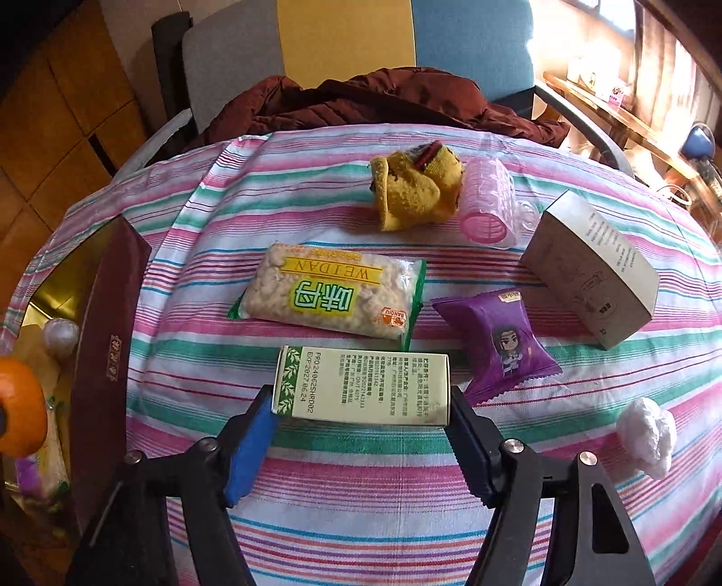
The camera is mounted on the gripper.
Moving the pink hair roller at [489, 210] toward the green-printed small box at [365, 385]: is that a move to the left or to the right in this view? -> Left
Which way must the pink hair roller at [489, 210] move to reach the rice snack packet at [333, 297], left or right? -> Left
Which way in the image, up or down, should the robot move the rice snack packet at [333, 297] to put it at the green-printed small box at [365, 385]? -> Down
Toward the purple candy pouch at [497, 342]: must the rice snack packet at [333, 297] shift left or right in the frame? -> Right
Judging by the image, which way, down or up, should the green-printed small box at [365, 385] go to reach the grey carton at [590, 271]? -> Up
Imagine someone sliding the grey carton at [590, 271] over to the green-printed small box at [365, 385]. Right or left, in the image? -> Left
